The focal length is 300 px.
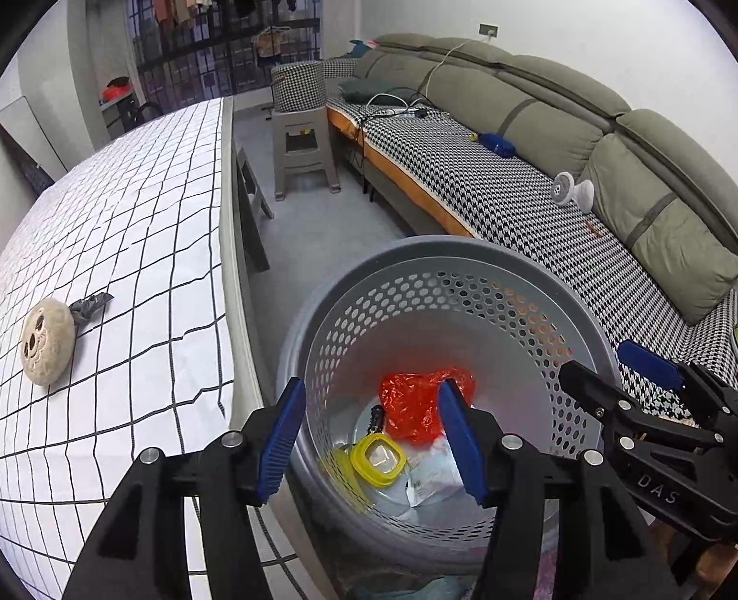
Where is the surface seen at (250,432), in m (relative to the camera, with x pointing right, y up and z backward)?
(-0.037, -0.041, -0.079)

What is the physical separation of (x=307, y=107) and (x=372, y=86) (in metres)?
0.450

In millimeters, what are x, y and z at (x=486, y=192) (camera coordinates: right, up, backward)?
(350, 326, -788)

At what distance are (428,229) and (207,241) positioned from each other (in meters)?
0.913

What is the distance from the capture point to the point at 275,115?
1.214 meters

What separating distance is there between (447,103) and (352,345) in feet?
5.169

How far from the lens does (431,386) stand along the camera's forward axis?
1.162 feet

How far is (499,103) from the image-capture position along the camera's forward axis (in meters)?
1.049

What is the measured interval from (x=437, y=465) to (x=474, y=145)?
1.173 metres

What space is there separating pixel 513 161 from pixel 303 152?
3.423ft

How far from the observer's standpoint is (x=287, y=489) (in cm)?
11.7

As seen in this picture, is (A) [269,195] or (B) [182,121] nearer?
(B) [182,121]

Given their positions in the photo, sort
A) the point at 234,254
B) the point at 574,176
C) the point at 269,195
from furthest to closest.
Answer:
the point at 269,195
the point at 574,176
the point at 234,254

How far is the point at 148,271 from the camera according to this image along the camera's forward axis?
0.653 ft

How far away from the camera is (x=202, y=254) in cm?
20.5

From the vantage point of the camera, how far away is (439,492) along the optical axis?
0.295 m

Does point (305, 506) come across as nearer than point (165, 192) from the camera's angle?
Yes

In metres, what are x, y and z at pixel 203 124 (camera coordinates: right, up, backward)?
(-0.347, 0.370, -0.461)

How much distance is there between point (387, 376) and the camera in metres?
0.347

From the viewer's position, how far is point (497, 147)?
1.018 metres

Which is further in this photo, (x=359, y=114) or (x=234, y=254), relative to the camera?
(x=359, y=114)

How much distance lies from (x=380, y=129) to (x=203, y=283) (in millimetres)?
1144

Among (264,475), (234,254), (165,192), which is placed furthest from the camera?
(165,192)
